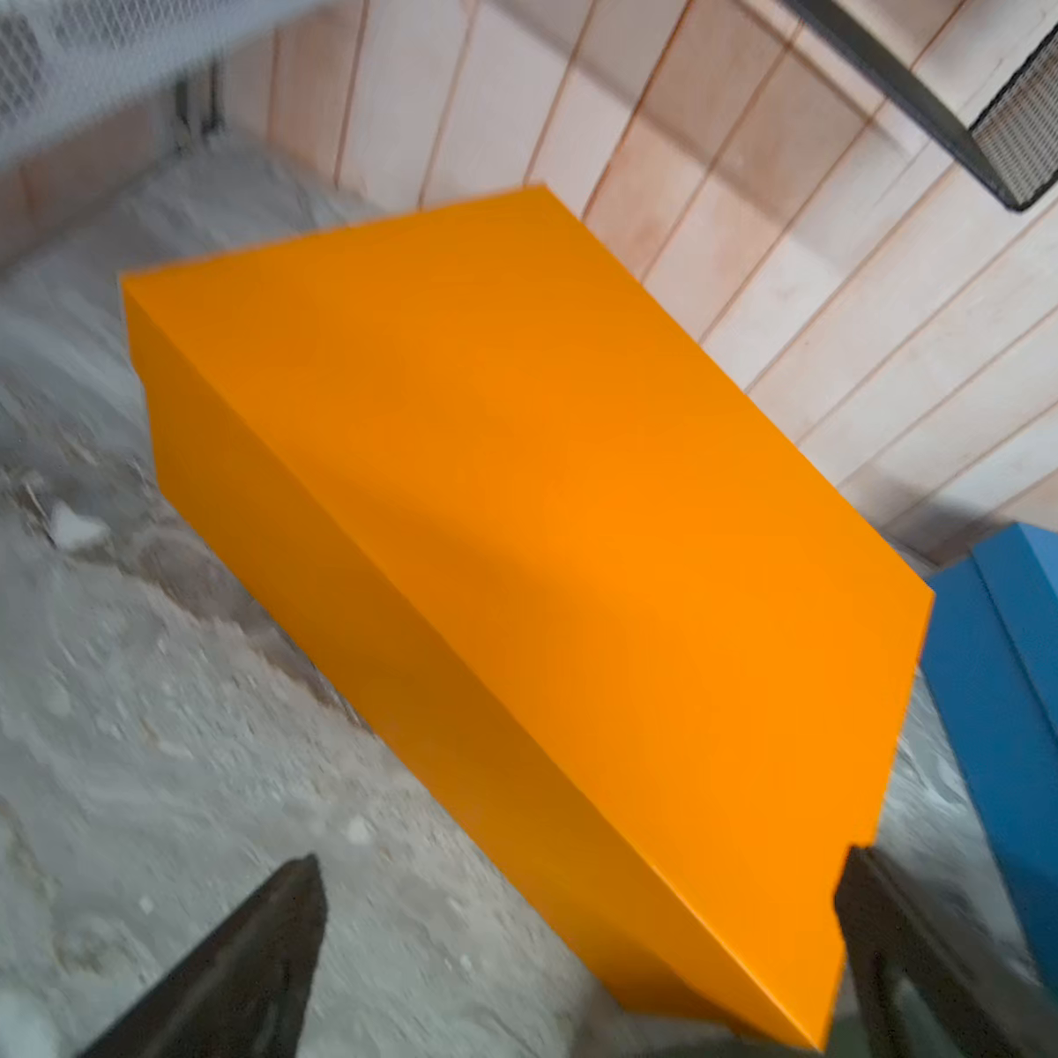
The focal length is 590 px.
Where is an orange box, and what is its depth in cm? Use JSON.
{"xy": [613, 619], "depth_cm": 22.3}
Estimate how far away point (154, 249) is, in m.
0.356
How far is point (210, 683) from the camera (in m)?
0.261
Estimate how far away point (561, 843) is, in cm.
21.9
